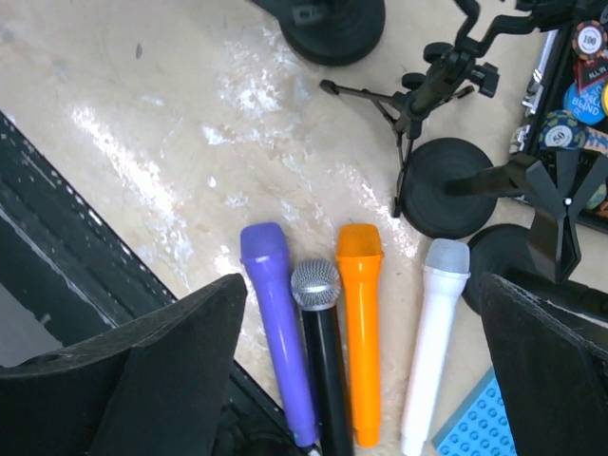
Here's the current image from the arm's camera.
1. How far are the gripper fingertips from the tripod stand at pixel 433,87? Report lengths in inches. Round it. Write numbers in words.
Seven inches
2. How far are the gripper fingertips from the purple microphone at pixel 263,242? Report lengths in inches. Round it. Write numbers in words.
Ten inches
3. How far are the gripper fingertips from the white microphone at pixel 447,254? Report lengths in inches. Round it. Write numbers in words.
Eleven inches
